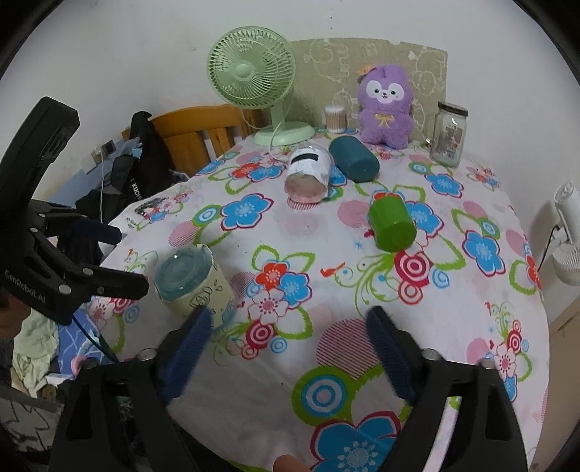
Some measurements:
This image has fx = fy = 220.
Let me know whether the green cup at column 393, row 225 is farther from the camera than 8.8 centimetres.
Yes
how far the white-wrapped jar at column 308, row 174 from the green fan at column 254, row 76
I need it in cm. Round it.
29 centimetres
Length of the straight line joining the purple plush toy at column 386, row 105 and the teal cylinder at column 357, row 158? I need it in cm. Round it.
22 centimetres
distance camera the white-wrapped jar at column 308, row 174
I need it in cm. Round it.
28 centimetres
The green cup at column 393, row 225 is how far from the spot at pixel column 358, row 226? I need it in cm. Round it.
7 centimetres
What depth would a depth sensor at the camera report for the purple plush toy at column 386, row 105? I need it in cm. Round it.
39 centimetres
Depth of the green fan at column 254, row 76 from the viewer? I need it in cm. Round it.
36 centimetres
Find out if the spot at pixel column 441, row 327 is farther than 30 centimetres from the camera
No
